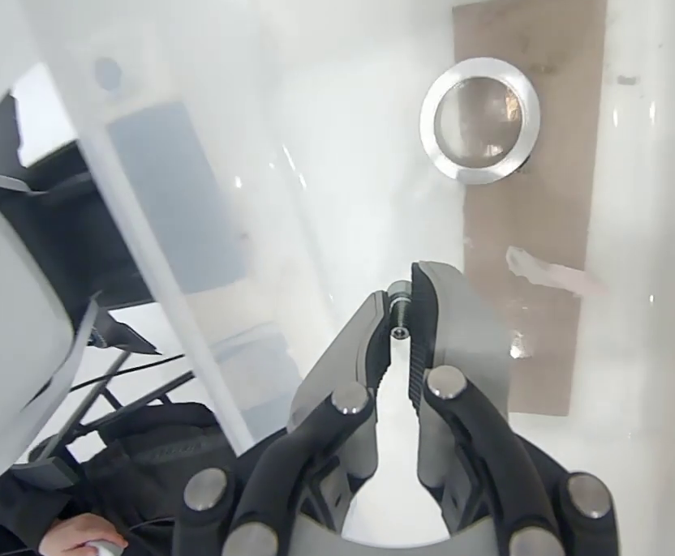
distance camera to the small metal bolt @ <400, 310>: 122 mm.
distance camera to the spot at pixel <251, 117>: 204 mm.
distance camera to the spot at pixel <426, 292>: 113 mm.
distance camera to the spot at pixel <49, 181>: 732 mm.
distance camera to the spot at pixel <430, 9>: 159 mm.
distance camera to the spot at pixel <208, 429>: 820 mm.
